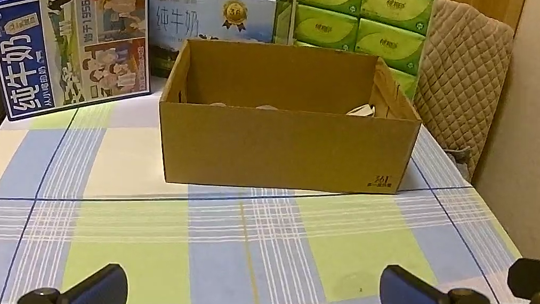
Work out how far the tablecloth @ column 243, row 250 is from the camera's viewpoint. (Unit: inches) 18.1 inches.
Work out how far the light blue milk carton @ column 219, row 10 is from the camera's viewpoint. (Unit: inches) 25.5 inches.
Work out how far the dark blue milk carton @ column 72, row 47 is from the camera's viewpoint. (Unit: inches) 23.3 inches.
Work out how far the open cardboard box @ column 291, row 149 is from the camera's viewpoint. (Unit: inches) 19.7 inches.
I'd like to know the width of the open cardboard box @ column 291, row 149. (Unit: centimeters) 32.5 centimeters.
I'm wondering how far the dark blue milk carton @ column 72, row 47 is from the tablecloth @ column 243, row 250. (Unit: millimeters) 436 millimeters.
